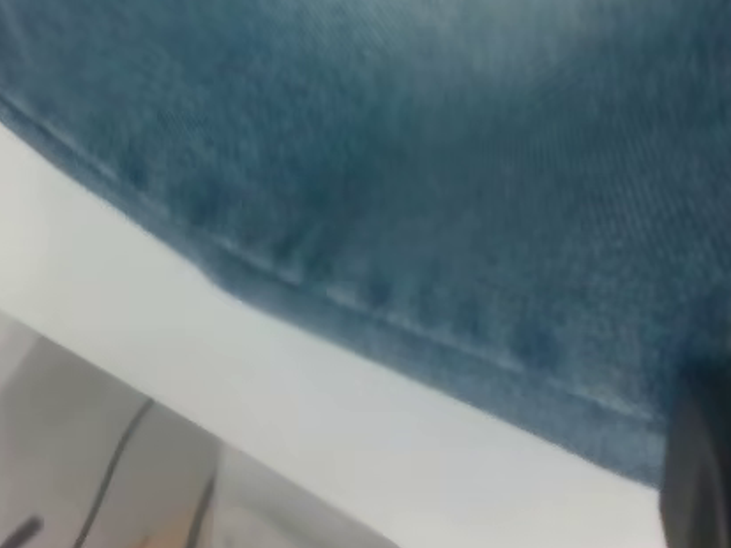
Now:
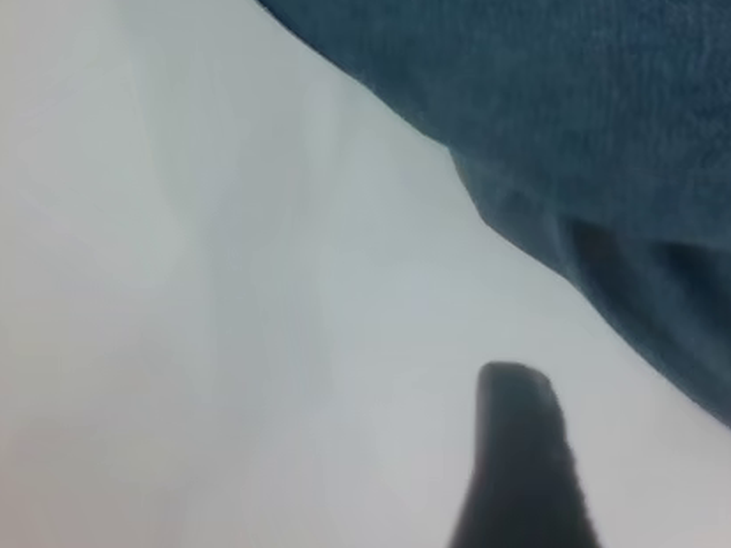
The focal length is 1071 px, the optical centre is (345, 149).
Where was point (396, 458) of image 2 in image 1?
out of view
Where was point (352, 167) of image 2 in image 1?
out of view
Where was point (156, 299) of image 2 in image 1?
out of view
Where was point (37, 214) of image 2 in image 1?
out of view
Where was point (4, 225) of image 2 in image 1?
out of view
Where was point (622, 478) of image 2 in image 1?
out of view
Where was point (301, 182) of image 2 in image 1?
out of view
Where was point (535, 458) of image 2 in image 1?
on the gripper
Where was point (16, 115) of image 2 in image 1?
out of view
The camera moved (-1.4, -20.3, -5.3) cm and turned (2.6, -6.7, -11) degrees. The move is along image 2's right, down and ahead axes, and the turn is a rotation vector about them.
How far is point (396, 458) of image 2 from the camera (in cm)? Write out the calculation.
In image 1: out of view, so can't triangulate
Estimated depth ≈ 29.9 cm
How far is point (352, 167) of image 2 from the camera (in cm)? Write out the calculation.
In image 1: out of view, so can't triangulate
Estimated depth ≈ 30.7 cm
